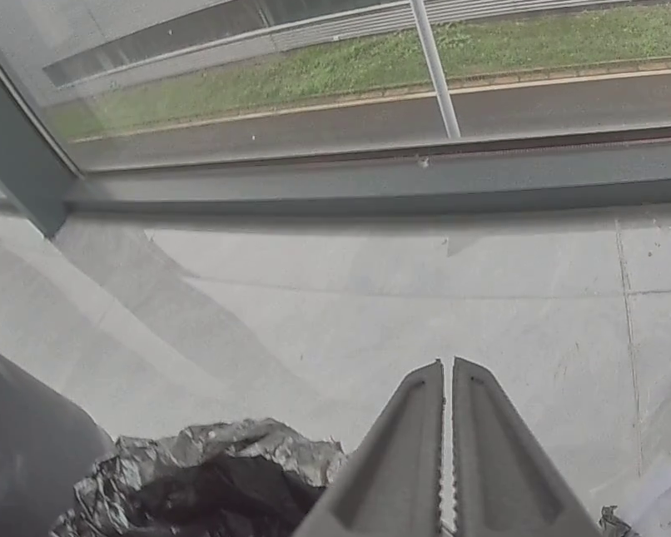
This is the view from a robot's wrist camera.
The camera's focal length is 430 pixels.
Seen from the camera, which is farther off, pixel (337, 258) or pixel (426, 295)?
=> Pixel (337, 258).
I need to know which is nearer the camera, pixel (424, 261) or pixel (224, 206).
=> Pixel (424, 261).
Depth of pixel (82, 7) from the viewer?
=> 59.4 centimeters.
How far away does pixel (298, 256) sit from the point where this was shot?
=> 65.6 centimeters.
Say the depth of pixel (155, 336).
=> 68.4 centimeters.
